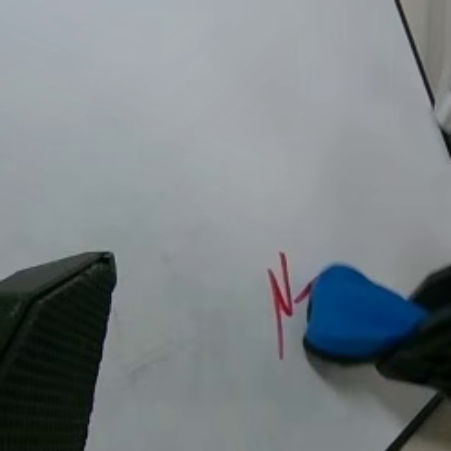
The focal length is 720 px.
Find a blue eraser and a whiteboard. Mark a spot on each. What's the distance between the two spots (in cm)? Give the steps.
Blue eraser: pixel (356, 324), depth ≈ 24.2 cm
Whiteboard: pixel (210, 115), depth ≈ 24.9 cm
Difference in the image plane ≈ 8.6 cm
Depth difference = 24.9 − 24.2 = 0.7 cm
Total distance = √(difference in the image plane² + depth difference²) = √(8.6² + 0.7²) = 8.6 cm
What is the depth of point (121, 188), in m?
0.213
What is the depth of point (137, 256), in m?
0.211
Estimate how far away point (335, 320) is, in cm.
24.3
